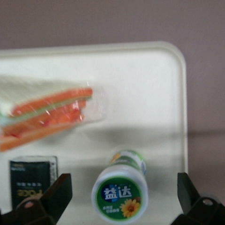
- hand lateral shift for the green gum at (120, 190): Left 0.6cm
- in-plane offset from the tool axis to the cream-white tray at (140, 84): Right 1.3cm, up 7.9cm
- required vertical TCP shift to the green gum at (120, 190), wrist frame: Down 2.0cm
- depth reading for the cream-white tray at (140, 84): 24.9cm
